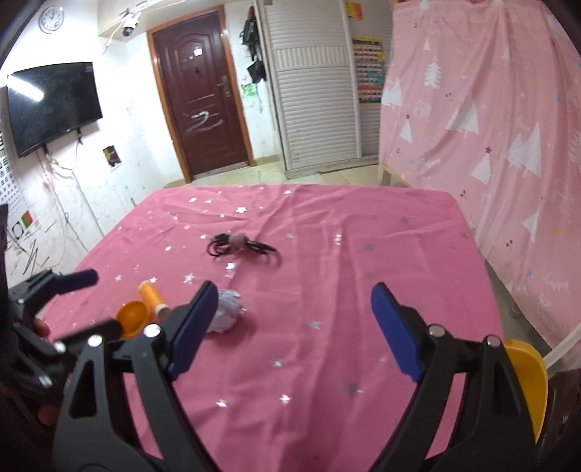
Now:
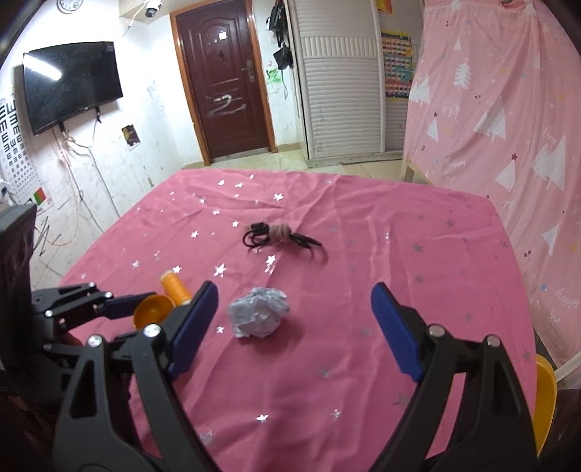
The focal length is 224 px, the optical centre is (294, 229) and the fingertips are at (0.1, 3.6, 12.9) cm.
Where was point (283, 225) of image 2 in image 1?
[241, 235]
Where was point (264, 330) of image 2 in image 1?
[221, 326]
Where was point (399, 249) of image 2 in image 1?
[350, 248]
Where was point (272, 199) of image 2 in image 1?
[236, 212]
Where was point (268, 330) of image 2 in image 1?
[225, 326]
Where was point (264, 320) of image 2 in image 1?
[220, 316]
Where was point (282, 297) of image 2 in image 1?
[236, 296]
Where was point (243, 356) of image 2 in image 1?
[206, 349]
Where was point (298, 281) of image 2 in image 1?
[254, 283]
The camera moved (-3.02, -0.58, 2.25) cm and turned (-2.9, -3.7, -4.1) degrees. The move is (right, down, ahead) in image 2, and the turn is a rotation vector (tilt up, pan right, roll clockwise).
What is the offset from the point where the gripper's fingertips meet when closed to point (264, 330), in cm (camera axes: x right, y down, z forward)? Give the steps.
Match in image 1: (221, 326)
Lens distortion: too large to triangulate
Estimated depth ≈ 14.0 cm
Right of the camera ≈ -2.0 cm
Down from the camera ≈ 6.9 cm
From the fingertips = (right, down, depth) − fingertips = (-2.0, 6.9, 14.0) − (0.1, 3.6, 12.9) = (-2.1, 3.3, 1.1) cm
Would closing now pinch that exact spot? no
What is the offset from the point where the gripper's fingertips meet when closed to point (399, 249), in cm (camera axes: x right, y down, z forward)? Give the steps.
Match in image 1: (350, 248)
Lens distortion: too large to triangulate
Estimated depth ≈ 19.5 cm
Right of the camera ≈ 10.0 cm
Down from the camera ≈ 1.9 cm
From the fingertips = (right, down, depth) − fingertips = (10.0, 1.9, 19.5) − (0.1, 3.6, 12.9) = (9.9, -1.7, 6.6) cm
Would closing now pinch that exact spot? no
